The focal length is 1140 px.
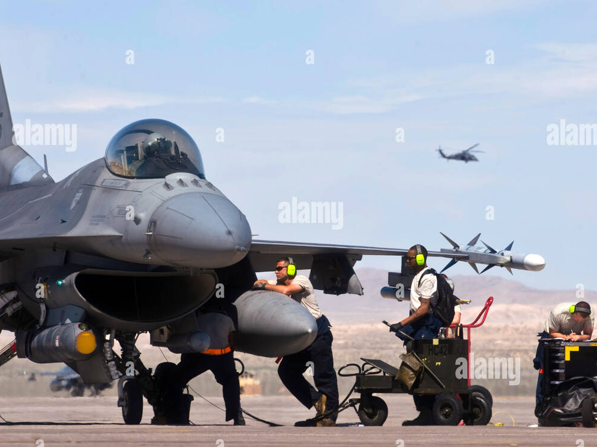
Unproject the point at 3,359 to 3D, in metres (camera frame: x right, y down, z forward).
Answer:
(-3.87, 1.78, 14.99)

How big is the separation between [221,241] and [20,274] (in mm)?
3761

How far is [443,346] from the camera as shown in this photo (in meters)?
12.4

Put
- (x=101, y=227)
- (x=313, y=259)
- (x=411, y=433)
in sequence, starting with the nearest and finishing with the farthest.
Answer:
(x=411, y=433)
(x=101, y=227)
(x=313, y=259)

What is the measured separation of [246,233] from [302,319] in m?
1.81

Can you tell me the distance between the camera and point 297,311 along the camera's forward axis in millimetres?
13455

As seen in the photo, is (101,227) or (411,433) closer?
(411,433)

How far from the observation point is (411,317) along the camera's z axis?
1264cm

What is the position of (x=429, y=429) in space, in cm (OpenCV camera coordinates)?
(129, 202, 1115)

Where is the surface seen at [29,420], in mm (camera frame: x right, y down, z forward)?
(-4183, 3077, 17781)

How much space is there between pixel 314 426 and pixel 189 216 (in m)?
2.74

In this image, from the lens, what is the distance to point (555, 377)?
40.1 ft

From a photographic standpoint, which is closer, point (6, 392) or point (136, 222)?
point (136, 222)

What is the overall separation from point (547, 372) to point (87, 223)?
17.4ft

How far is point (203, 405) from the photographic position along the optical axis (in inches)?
1024

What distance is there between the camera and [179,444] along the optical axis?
356 inches

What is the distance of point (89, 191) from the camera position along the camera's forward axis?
514 inches

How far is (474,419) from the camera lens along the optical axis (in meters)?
12.9

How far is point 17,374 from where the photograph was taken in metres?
30.5

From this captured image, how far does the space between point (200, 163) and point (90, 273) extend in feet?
5.77

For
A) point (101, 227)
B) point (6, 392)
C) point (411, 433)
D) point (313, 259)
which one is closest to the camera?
point (411, 433)

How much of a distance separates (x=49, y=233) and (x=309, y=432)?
4.12m
